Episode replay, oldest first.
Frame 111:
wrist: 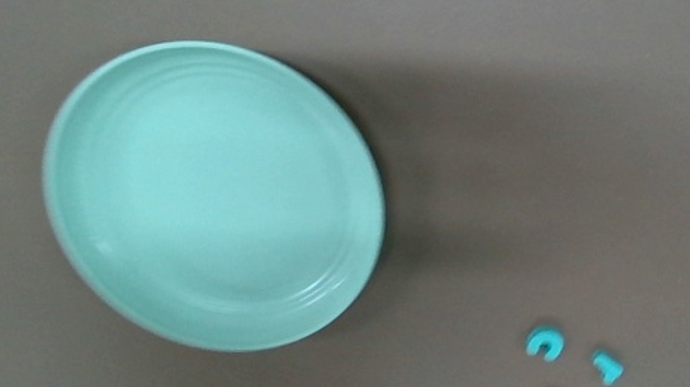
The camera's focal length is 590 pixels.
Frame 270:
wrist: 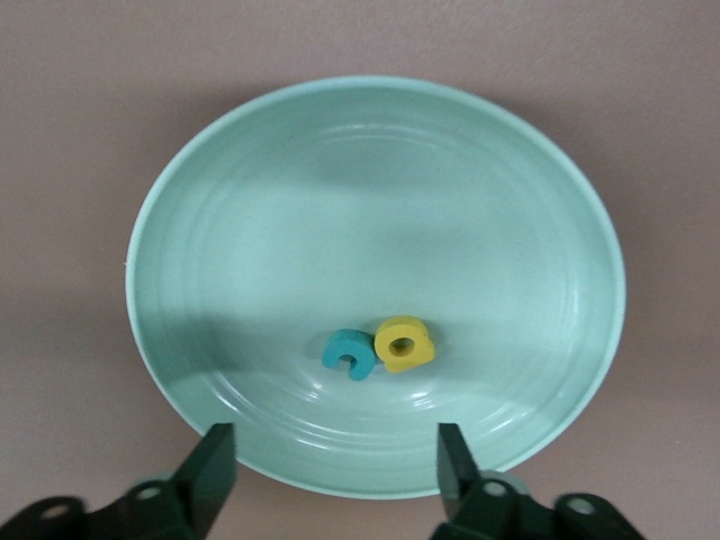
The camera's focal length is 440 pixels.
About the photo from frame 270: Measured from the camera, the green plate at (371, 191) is 17.3 cm away.
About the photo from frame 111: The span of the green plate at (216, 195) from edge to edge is 19.8 cm.
